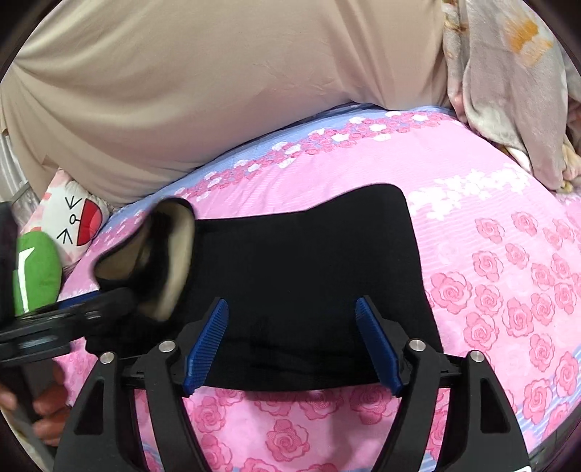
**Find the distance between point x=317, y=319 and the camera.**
Point x=317, y=319 lies at roughly 156 mm from the camera.

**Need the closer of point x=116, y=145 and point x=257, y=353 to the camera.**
Out of point x=116, y=145 and point x=257, y=353, closest to the camera is point x=257, y=353.

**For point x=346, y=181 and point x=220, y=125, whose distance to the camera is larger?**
Of point x=346, y=181 and point x=220, y=125, the one farther from the camera is point x=220, y=125.

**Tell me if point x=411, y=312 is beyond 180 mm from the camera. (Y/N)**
N.

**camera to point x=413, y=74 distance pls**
The distance from the camera to point x=413, y=74 comes out to 358 mm.

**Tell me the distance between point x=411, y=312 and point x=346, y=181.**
Point x=411, y=312 and point x=346, y=181 sit about 219 mm from each other.

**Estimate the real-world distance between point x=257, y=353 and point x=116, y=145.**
Point x=116, y=145 lies at a distance from point x=257, y=353 of about 682 mm.

